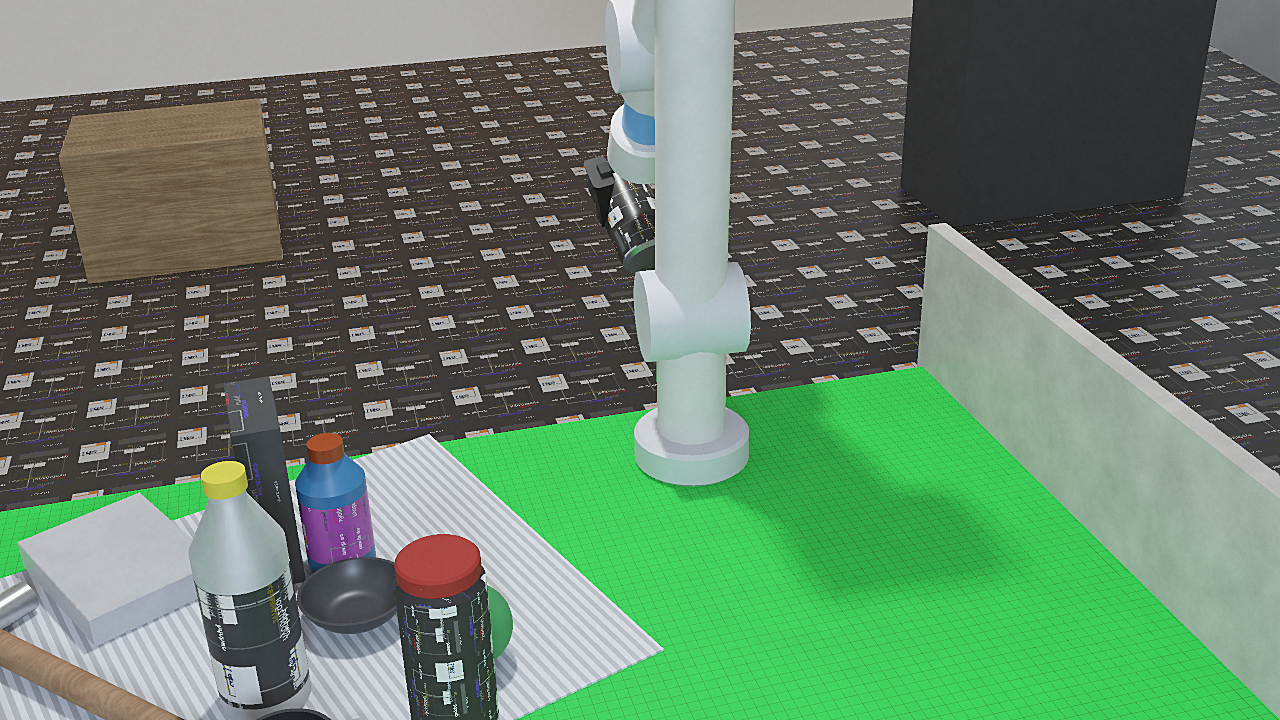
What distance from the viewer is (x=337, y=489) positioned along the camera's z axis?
1.129 metres

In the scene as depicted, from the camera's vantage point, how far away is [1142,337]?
3.070m

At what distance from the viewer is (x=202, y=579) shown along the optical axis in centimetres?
95.0

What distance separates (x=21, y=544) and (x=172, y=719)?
30.0 centimetres

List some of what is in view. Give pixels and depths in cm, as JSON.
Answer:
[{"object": "box", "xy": [113, 567], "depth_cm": 114.0}]

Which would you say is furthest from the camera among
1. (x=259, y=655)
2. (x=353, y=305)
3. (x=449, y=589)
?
(x=353, y=305)

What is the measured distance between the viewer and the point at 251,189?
3482 millimetres

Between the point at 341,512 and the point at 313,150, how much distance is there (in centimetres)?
347.6

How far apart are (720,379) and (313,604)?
1.389 ft

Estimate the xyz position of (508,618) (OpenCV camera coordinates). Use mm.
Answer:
(-102, 201, 1041)

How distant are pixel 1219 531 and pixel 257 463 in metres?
0.760

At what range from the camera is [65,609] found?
1.124m

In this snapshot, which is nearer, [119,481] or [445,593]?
[445,593]

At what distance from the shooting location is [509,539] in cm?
121.1

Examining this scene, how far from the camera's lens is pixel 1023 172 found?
12.021 feet

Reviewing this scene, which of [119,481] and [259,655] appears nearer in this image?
[259,655]

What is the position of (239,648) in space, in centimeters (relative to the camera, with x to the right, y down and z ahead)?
(-29.0, 20.9, 97.1)

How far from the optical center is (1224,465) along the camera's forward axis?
1.007 meters
